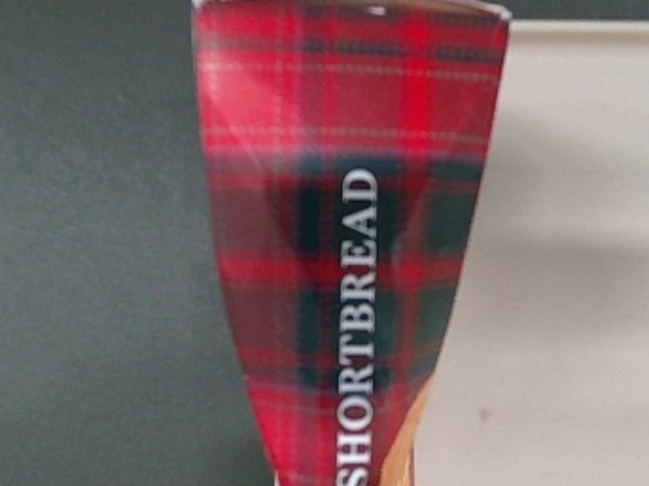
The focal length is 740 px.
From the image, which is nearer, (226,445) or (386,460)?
(386,460)

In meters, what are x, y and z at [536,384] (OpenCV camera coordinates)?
(0.072, 0.048, 0.245)

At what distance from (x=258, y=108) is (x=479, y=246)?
0.157m

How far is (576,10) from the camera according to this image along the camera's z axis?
0.781 feet

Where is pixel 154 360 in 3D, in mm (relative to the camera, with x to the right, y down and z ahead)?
(-55, 38, 244)

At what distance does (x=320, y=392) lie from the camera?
0.336 feet

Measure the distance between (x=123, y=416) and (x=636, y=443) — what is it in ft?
0.573

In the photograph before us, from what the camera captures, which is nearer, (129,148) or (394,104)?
(394,104)

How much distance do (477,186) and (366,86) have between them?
23 mm

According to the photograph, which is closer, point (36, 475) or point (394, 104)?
point (394, 104)

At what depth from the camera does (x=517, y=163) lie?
240 millimetres

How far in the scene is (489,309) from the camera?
0.243 meters

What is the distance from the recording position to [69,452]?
0.808ft

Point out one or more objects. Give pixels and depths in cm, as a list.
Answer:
- red cookie box (349, 309): 10.0 cm

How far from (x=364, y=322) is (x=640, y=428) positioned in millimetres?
188

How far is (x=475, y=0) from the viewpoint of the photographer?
23.7cm

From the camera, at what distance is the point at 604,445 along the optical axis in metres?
0.247

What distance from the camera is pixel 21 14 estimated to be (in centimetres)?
23.4
